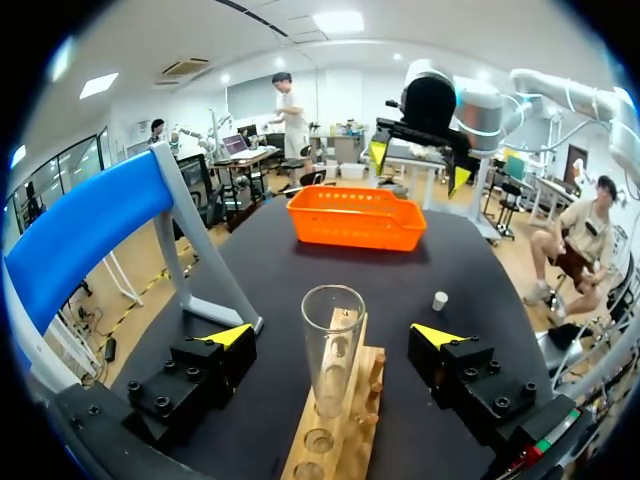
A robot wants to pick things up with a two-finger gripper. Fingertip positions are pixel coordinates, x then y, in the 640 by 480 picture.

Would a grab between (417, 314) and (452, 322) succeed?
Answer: No

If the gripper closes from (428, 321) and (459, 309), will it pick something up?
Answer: No

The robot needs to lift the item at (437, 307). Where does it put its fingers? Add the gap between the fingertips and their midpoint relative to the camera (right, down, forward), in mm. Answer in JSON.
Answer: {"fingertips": [[426, 300], [448, 310]], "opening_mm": 43, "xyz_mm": [176, 91, 308]}

